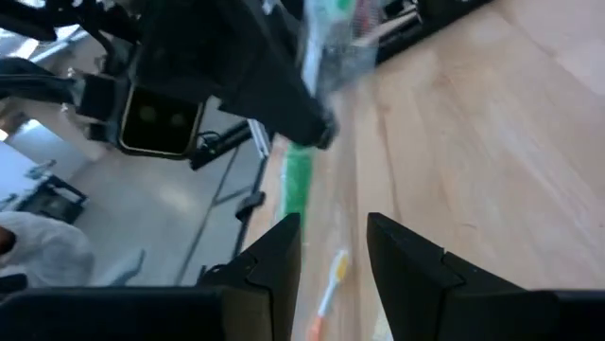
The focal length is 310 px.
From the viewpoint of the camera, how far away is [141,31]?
0.122m

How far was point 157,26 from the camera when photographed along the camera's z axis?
0.370 feet

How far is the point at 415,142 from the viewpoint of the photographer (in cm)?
36.0

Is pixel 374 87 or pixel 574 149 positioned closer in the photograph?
pixel 574 149

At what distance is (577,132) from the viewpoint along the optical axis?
0.251 meters

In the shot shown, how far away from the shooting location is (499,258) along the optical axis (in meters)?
0.223

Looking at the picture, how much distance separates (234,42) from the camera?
4.58 inches

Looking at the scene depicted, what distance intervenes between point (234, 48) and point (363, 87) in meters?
0.448

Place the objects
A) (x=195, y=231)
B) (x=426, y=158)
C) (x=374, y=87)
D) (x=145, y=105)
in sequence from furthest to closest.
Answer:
(x=195, y=231)
(x=374, y=87)
(x=426, y=158)
(x=145, y=105)

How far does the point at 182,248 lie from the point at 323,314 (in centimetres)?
224.3

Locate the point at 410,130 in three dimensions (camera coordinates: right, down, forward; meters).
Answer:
(0.133, -0.052, 0.381)

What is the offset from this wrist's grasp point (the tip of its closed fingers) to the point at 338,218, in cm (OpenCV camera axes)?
(3.0, 3.5, 24.4)

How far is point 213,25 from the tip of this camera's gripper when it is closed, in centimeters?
9.0

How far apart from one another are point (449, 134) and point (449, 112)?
0.131ft

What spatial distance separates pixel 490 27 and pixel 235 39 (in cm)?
44.6

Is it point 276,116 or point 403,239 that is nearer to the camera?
point 403,239

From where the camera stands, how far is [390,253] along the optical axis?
8.3cm

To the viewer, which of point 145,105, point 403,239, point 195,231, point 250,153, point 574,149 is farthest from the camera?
point 195,231

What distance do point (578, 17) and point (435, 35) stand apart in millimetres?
194

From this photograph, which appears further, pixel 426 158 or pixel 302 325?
pixel 426 158

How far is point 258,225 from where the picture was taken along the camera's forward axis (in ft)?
1.453

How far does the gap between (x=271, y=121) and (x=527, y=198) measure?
23.0 cm

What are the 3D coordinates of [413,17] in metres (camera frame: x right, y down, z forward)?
(0.194, -0.272, 0.538)

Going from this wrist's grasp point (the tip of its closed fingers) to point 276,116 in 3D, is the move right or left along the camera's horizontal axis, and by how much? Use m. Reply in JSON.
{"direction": "left", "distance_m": 0.021}

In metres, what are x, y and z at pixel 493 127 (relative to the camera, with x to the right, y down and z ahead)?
(0.191, -0.045, 0.306)

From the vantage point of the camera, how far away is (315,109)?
109 mm

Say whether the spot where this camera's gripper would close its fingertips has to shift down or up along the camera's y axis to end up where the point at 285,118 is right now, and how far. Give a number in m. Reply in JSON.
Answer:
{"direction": "up", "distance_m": 0.038}
